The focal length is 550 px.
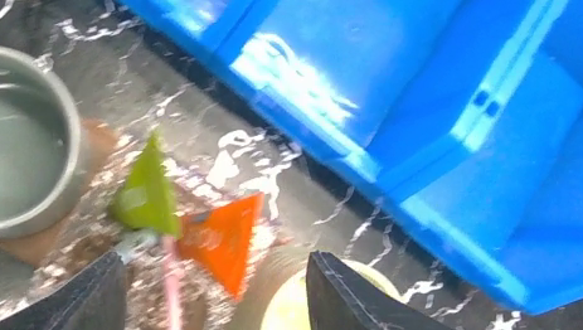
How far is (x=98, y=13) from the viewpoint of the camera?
0.388 m

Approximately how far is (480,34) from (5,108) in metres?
0.331

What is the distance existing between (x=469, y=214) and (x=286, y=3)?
0.231 meters

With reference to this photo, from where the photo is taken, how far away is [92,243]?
0.886 feet

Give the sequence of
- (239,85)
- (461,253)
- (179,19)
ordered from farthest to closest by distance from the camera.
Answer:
(461,253) > (239,85) > (179,19)

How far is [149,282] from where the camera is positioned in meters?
0.280

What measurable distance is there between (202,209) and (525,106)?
0.345 metres

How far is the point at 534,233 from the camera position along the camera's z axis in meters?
0.469

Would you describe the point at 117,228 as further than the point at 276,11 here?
No

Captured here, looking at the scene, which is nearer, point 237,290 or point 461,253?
point 237,290

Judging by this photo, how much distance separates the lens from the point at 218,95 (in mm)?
414

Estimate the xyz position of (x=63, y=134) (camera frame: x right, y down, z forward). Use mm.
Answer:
(-143, -20, 329)

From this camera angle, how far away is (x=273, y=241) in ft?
1.047

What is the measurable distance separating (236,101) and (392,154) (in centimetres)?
12.2

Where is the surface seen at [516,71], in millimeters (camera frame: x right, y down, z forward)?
(142, -59, 371)

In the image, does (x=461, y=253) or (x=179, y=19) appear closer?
(x=179, y=19)

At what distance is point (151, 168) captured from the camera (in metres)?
0.232

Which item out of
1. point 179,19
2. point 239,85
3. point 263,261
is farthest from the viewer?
point 239,85

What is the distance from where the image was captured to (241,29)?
342mm

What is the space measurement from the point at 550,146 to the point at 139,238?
1.292 feet

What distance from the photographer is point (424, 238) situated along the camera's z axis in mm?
421

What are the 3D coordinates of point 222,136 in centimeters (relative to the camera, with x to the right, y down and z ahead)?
(-5.3, -2.1, 41.1)

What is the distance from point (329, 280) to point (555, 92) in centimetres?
47.4
